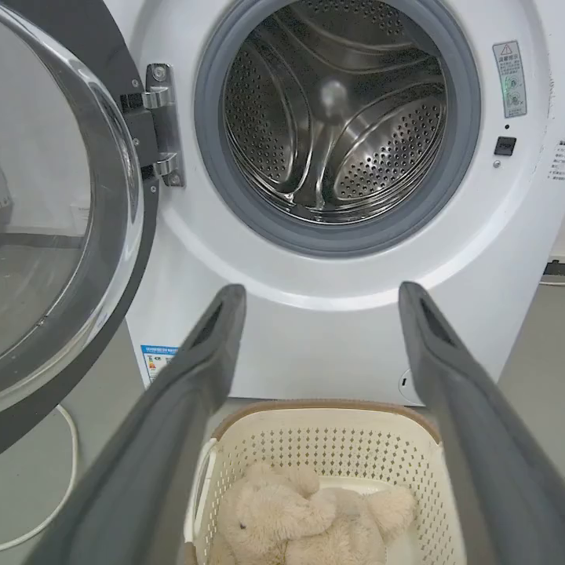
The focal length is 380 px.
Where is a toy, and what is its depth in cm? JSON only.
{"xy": [288, 524], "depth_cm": 40.9}
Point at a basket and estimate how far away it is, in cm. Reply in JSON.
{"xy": [368, 444], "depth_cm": 54.2}
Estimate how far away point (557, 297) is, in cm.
105.1
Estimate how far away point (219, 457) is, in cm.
46.6
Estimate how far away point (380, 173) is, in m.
0.83
